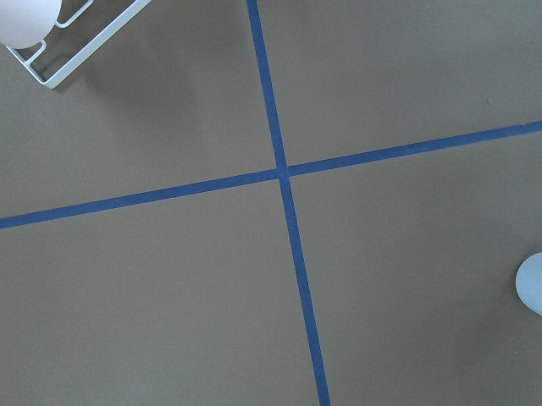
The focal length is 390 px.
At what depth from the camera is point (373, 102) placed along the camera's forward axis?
373 mm

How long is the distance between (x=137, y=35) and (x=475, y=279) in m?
0.395

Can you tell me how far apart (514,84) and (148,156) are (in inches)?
13.94

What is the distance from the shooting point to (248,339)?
37.0cm

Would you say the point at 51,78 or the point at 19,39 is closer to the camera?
the point at 19,39

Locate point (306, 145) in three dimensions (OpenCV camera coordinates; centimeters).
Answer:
(3.3, -5.7, 37.3)

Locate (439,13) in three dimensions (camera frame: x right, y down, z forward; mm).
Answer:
(161, -183, 375)

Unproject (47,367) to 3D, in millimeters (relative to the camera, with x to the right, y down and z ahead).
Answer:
(-212, 154, 370)

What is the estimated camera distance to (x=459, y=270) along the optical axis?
370 millimetres

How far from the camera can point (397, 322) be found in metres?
0.369

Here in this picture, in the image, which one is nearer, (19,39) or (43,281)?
(19,39)

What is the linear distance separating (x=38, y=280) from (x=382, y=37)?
15.73 inches

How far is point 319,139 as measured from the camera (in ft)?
1.223

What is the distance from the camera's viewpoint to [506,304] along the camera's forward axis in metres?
0.369

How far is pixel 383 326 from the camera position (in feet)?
1.212

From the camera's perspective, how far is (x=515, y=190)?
1.217 ft

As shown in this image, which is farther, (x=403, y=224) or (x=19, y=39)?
(x=403, y=224)

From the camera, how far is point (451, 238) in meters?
0.371

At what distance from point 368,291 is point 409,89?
195 millimetres

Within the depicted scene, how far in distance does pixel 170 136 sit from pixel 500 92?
31.6cm

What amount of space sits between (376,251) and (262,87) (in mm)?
189
